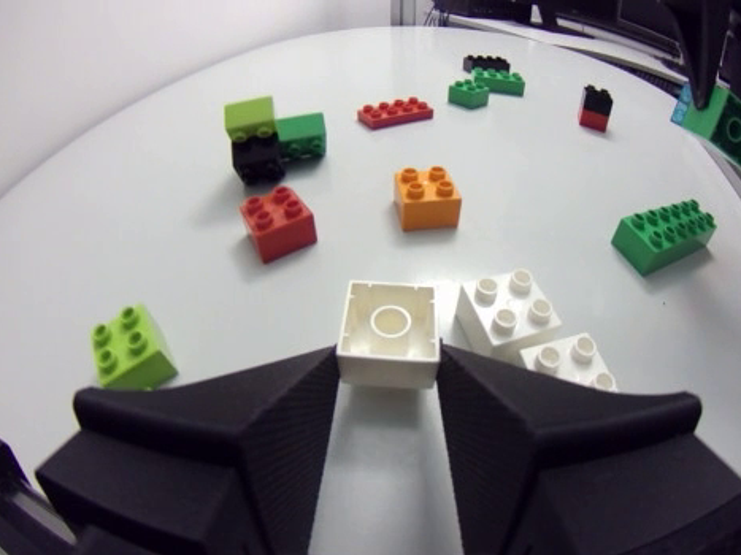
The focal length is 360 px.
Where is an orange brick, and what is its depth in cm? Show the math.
Pixel: (427, 199)
Opposite edges: (395, 200), (460, 196)
Span in the image = sqrt((460 - 395)**2 + (200 - 196)**2) = 65 px
Real span ~ 3.4 cm
Depth = focal length * real span / span in the image = 360 * 3.4 / 65 = 18.8 cm
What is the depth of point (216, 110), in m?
0.368
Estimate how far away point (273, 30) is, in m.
0.749
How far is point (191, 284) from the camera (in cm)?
16.7
